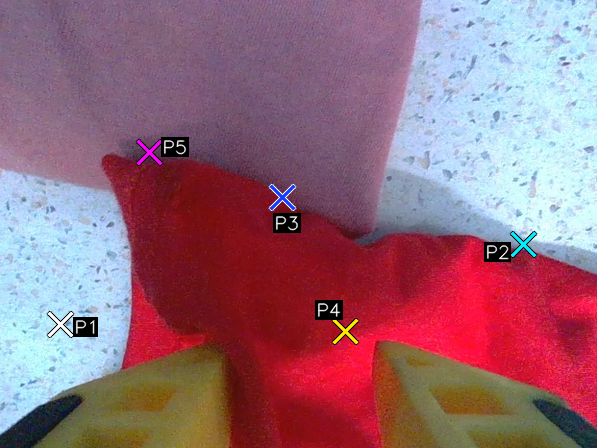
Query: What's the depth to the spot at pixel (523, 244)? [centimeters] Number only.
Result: 13.5
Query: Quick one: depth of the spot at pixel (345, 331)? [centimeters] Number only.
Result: 11.6
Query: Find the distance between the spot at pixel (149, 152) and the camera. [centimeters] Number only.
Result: 12.2
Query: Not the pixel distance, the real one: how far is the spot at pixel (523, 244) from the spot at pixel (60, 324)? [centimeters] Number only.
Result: 17.1
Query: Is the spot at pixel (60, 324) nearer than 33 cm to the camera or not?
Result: Yes.
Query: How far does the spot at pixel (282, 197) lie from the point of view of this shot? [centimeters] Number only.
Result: 12.5
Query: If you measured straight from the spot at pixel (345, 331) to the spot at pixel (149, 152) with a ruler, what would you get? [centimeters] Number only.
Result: 8.5
